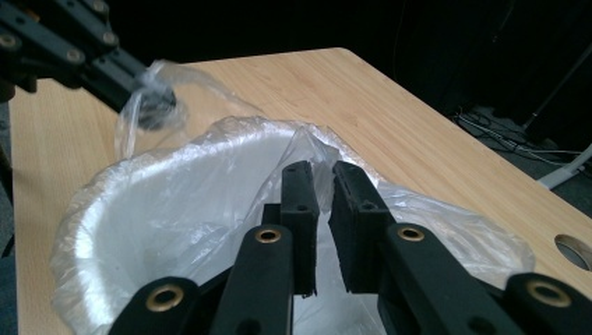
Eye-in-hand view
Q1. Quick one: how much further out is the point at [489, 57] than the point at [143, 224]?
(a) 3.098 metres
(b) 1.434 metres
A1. b

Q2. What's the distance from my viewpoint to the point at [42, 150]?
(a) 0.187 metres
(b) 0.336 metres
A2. b

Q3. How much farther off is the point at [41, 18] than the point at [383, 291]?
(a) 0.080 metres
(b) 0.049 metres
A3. a

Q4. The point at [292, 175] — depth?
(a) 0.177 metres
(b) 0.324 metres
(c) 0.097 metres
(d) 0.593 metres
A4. c

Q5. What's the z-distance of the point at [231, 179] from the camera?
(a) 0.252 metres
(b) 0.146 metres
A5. b

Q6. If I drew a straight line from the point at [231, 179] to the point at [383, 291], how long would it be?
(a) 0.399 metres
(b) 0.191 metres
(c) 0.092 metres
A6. c

